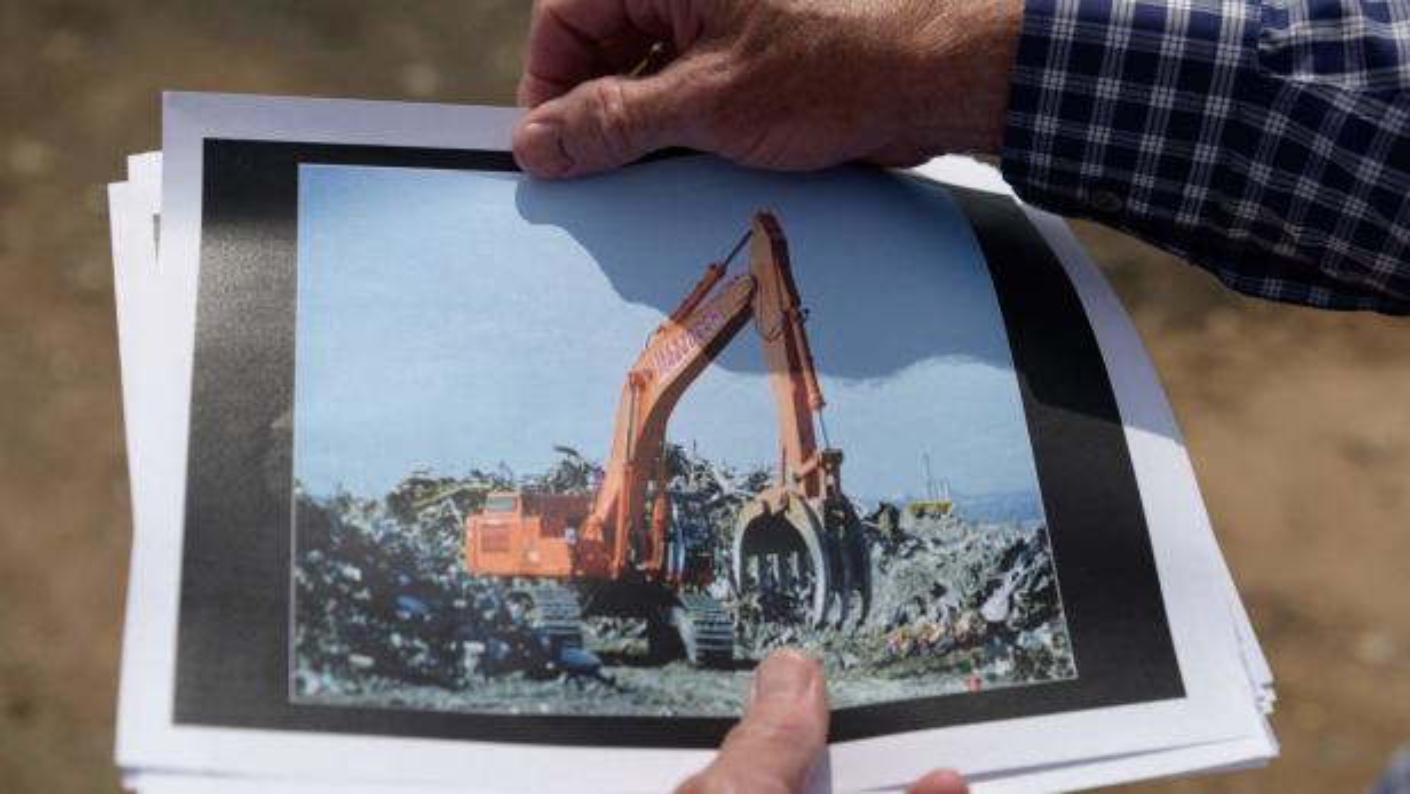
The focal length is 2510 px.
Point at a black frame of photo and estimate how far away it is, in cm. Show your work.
Pixel: (264, 483)
Opposite edges: (188, 456), (1143, 532)
Size in pixels = sqrt((1143 - 188)**2 + (532 - 456)**2) = 958 px
Physical size ~ 25.2 cm
Depth = focal length * physical size / size in pixels = 2510 * 25.2 / 958 = 66.0 cm
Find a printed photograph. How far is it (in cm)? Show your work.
Pixel: (653, 447)
Opposite edges: (296, 413), (1038, 481)
Size in pixels = sqrt((1038 - 296)**2 + (481 - 413)**2) = 745 px
Physical size ~ 19.8 cm
Depth = focal length * physical size / size in pixels = 2510 * 19.8 / 745 = 66.7 cm
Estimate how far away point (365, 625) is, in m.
0.619
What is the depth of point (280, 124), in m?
0.703
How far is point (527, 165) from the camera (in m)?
0.717
